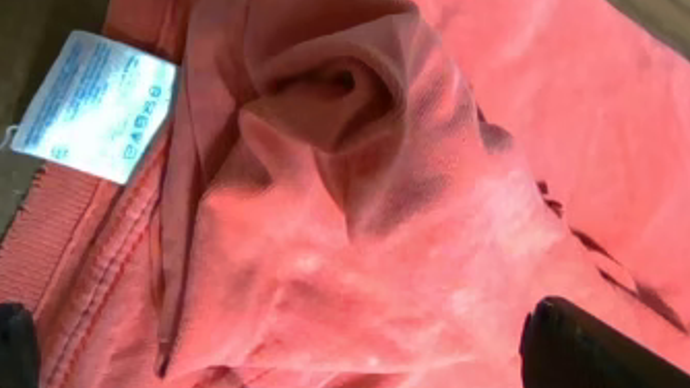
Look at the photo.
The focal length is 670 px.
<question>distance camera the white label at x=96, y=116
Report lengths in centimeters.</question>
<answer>15.9</answer>
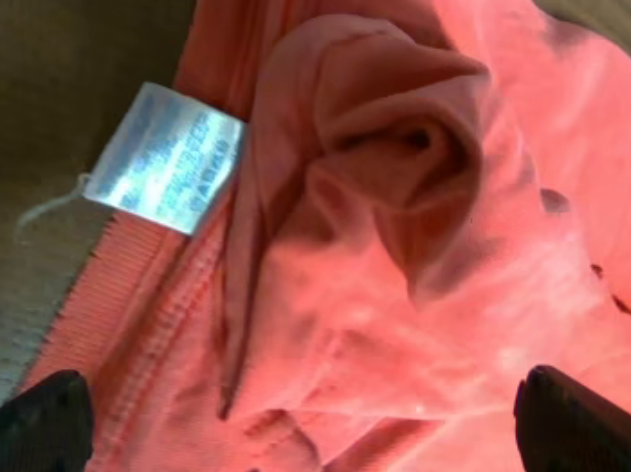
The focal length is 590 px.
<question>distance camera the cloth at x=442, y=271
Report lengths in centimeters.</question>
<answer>15.0</answer>
